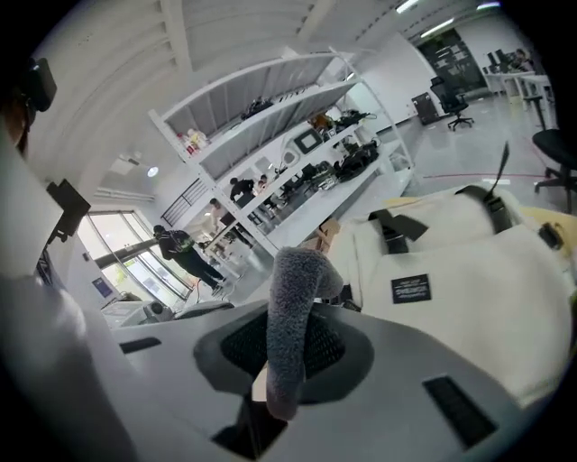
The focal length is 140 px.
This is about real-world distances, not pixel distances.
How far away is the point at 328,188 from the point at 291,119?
79.2 cm

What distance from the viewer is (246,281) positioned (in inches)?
86.51

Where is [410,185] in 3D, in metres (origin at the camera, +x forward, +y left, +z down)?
(1.379, -1.625, -0.655)

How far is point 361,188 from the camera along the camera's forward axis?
1.872 metres

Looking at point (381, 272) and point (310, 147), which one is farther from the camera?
point (310, 147)

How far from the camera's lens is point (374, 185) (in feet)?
5.578

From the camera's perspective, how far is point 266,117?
77.3cm

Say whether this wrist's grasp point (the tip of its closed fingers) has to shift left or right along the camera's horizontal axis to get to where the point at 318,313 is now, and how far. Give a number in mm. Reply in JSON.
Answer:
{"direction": "right", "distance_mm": 26}

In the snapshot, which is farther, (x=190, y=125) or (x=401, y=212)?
(x=190, y=125)

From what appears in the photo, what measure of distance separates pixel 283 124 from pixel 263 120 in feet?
1.493

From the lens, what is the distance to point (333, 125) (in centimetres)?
95.5

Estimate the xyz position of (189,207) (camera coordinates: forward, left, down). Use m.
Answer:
(5.484, 4.529, -1.256)

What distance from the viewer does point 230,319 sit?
0.067m

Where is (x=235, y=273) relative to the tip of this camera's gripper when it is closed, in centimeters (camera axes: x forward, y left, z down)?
(205.8, 86.0, 59.8)

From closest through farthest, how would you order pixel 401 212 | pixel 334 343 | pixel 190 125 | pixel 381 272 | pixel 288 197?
1. pixel 334 343
2. pixel 381 272
3. pixel 401 212
4. pixel 190 125
5. pixel 288 197

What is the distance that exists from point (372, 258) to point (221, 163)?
1211 millimetres

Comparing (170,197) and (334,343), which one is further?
(170,197)

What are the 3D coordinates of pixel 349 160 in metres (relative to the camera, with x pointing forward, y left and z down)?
(1.176, -0.608, -0.736)

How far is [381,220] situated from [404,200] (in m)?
0.308

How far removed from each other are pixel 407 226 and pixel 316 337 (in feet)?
0.514

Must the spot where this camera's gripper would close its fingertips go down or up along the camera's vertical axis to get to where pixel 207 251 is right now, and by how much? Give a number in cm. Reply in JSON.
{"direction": "down", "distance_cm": 20.0}

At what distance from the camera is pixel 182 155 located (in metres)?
0.614

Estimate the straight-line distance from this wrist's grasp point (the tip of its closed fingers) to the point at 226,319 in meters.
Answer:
0.049

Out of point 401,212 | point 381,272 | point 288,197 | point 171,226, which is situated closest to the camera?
point 381,272

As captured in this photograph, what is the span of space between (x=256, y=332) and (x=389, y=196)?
179.5cm

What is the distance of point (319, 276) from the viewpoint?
0.261ft

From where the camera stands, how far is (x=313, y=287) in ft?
0.248
